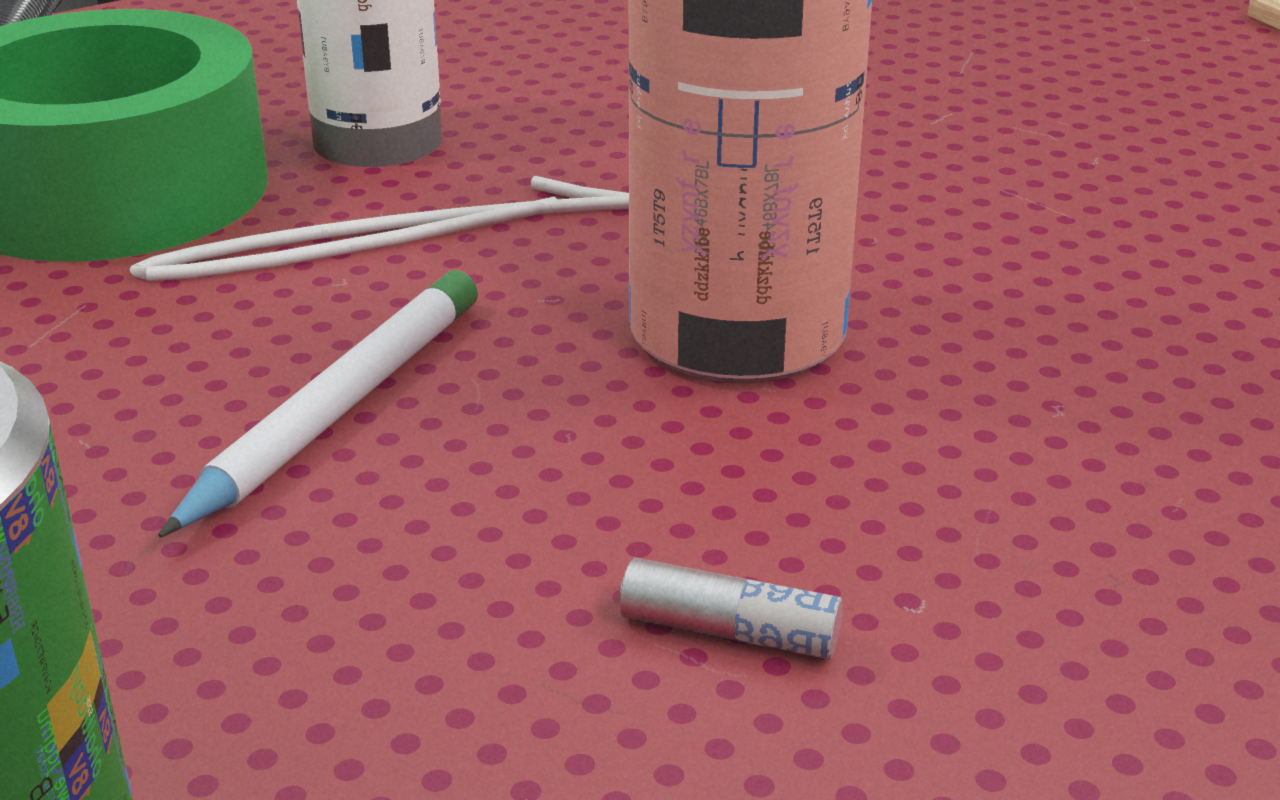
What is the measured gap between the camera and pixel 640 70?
1.486ft

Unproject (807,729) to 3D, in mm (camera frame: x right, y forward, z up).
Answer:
(36, 365, -72)

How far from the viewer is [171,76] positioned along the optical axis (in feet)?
2.007

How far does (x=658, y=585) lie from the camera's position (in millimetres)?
387

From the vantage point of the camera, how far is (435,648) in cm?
38.8

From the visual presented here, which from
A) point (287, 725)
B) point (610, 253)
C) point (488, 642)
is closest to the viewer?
point (287, 725)

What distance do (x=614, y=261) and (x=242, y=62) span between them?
14.7 cm

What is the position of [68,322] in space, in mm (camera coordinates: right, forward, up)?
(-176, 518, 24)

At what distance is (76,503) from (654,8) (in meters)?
0.198

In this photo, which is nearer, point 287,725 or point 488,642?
point 287,725

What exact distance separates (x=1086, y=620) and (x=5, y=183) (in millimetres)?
362

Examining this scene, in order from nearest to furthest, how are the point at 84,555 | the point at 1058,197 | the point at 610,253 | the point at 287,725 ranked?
the point at 287,725 → the point at 84,555 → the point at 610,253 → the point at 1058,197

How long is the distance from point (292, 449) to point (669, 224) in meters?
0.120

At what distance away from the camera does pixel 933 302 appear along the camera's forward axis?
0.530 m

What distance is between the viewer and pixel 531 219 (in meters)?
0.580

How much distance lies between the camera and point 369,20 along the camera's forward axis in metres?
0.588

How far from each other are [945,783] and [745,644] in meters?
0.060

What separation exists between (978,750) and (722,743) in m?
0.055

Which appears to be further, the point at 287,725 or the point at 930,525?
the point at 930,525

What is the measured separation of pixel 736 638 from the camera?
0.386 metres

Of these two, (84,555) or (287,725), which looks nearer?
(287,725)

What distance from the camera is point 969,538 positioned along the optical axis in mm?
424

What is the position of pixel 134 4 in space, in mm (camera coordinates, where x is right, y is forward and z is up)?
(-232, 771, 182)
